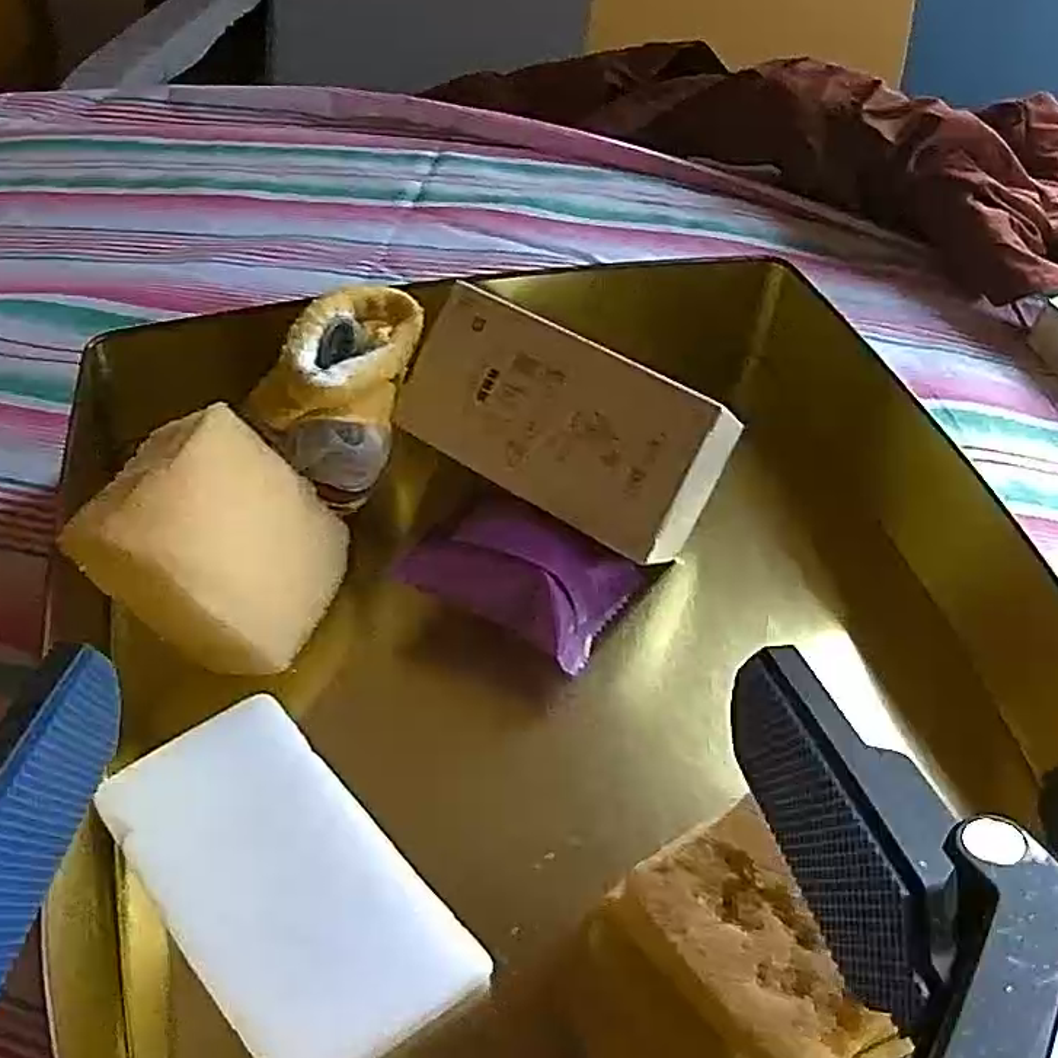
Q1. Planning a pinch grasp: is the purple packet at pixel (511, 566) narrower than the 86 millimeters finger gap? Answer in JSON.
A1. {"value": true}

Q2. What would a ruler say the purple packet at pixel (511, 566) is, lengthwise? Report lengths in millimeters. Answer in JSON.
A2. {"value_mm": 57}

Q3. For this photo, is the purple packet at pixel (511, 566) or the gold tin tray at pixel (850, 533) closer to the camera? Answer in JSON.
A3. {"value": "purple packet"}

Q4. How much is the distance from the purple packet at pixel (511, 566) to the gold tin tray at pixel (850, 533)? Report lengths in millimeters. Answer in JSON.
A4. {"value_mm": 138}

